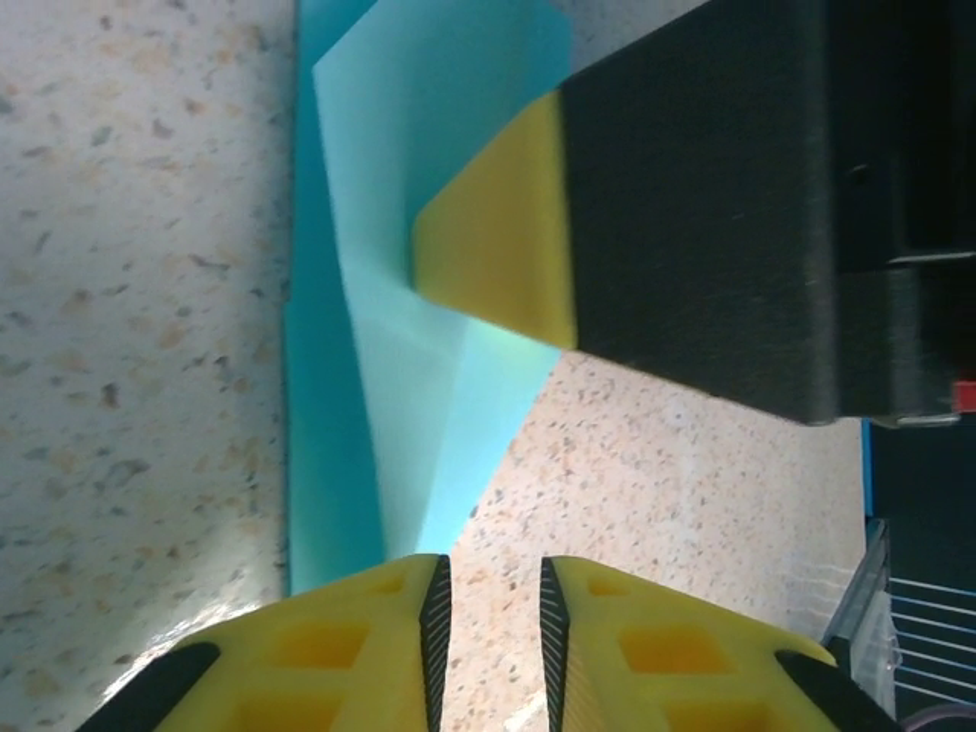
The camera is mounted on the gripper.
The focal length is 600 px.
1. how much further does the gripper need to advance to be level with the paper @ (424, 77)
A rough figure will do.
Roughly 9 centimeters.
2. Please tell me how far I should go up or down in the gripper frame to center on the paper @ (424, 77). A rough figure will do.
Up: 7 centimeters.
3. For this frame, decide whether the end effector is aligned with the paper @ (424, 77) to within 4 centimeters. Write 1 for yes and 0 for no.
0
